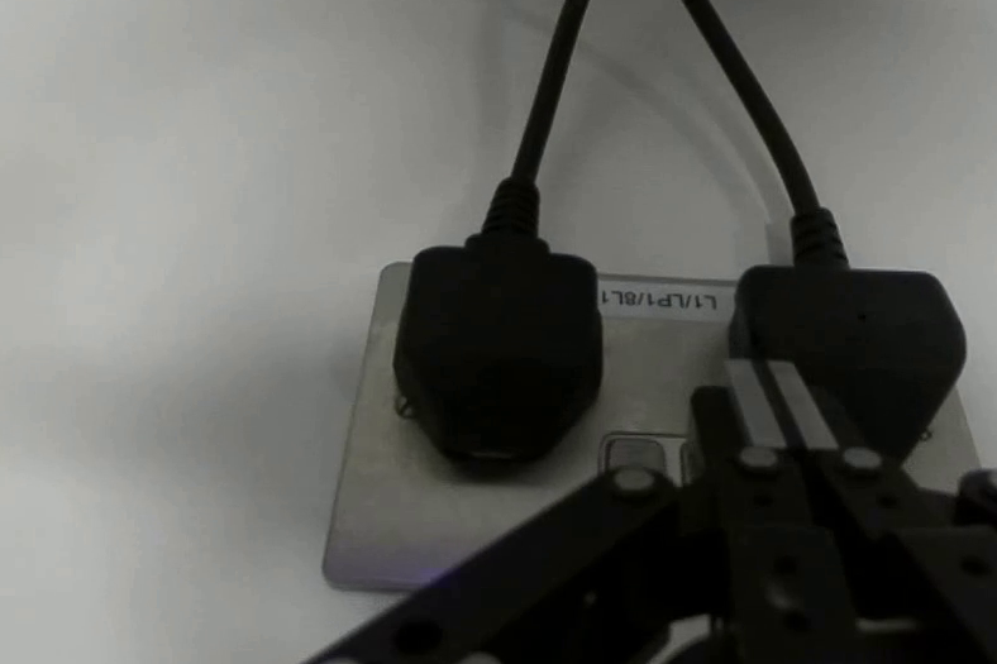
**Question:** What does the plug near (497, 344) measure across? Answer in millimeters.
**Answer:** Approximately 52 mm.

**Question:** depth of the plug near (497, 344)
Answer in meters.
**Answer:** Approximately 0.186 m.

